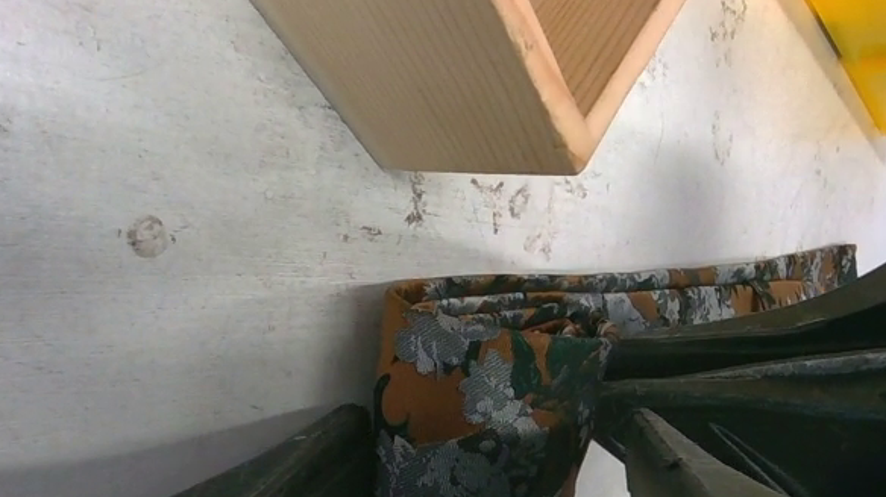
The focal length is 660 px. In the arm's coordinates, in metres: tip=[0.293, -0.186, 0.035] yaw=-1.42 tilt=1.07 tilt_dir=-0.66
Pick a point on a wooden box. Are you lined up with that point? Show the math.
Wooden box: pixel (475, 67)
Spot straight below the gripper: (495, 418)
Gap right in the picture: about -0.026 m
Gap up in the picture: about 0.070 m
Picture right, in the arm's axes = (cos(yaw), sin(yaw)) = (cos(-1.42), sin(-1.42)) = (0.150, -0.989)
Picture up, in the arm's axes = (-sin(yaw), cos(yaw)) = (0.989, 0.150)
Move = gap right * picture right + gap up * picture up = -0.026 * (0.150, -0.989) + 0.070 * (0.989, 0.150) = (0.065, 0.036) m
New position = tip + move = (0.293, -0.186) + (0.065, 0.036) = (0.358, -0.150) m
Distance to move = sqrt(0.065^2 + 0.036^2) = 0.074 m
Lined up (within 0.02 m)? 0.074 >= 0.02, so no
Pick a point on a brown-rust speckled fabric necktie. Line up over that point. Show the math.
Brown-rust speckled fabric necktie: pixel (496, 340)
Spot straight below the gripper: (495, 418)
Gap right in the picture: about -0.019 m
Gap up in the picture: about 0.024 m
Picture right, in the arm's axes = (cos(yaw), sin(yaw)) = (cos(-1.42), sin(-1.42)) = (0.150, -0.989)
Picture up, in the arm's axes = (-sin(yaw), cos(yaw)) = (0.989, 0.150)
Move = gap right * picture right + gap up * picture up = -0.019 * (0.150, -0.989) + 0.024 * (0.989, 0.150) = (0.021, 0.022) m
New position = tip + move = (0.293, -0.186) + (0.021, 0.022) = (0.314, -0.164) m
Distance to move = sqrt(0.021^2 + 0.022^2) = 0.030 m
Lined up already (within 0.02 m)? 0.030 >= 0.02, so no
